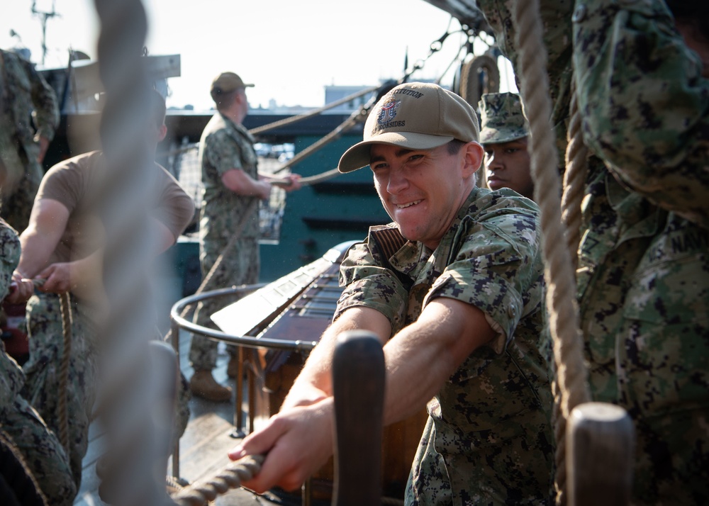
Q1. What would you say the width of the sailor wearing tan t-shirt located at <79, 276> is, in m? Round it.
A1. 0.5

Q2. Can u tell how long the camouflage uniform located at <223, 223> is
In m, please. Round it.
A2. 1.2

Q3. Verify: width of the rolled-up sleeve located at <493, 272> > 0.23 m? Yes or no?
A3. No.

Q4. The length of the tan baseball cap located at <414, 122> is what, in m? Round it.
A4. 0.3

